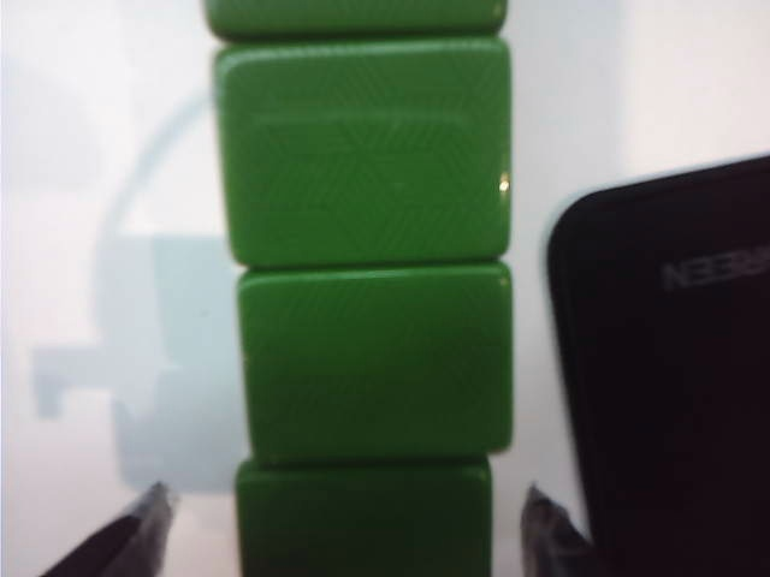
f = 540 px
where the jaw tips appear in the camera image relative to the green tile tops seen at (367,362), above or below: below
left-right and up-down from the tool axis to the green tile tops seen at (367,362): 5 millimeters to the right, 26 millimeters up
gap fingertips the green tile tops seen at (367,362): 28 millimeters
